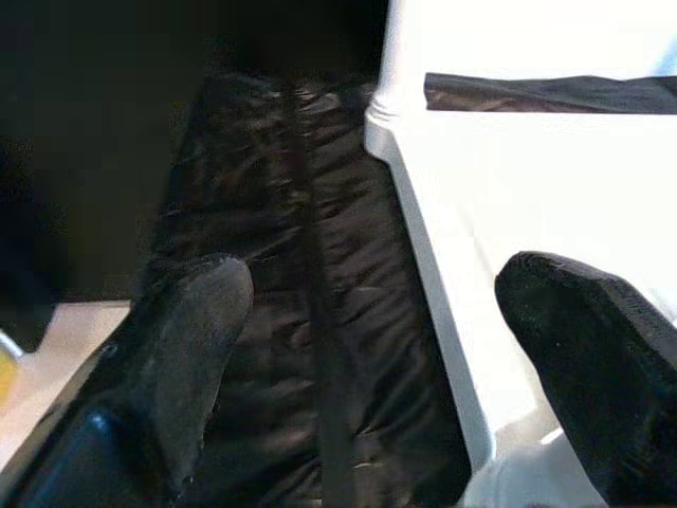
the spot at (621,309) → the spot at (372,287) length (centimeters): 20
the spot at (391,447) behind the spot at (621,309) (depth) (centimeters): 13
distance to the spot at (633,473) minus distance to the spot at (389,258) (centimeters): -23
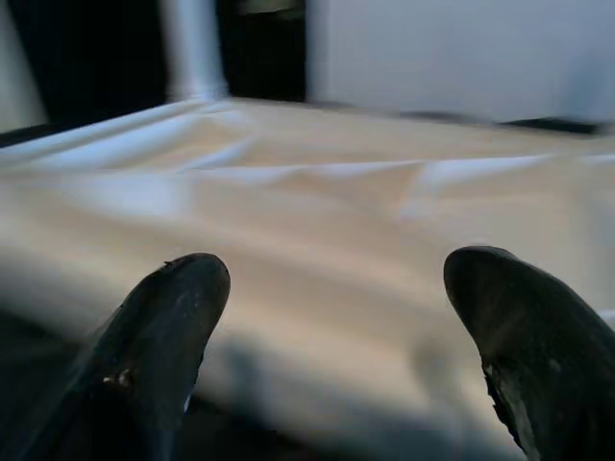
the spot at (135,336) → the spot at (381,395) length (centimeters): 9
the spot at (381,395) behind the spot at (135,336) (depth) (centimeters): 6
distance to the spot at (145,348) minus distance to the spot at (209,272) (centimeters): -3
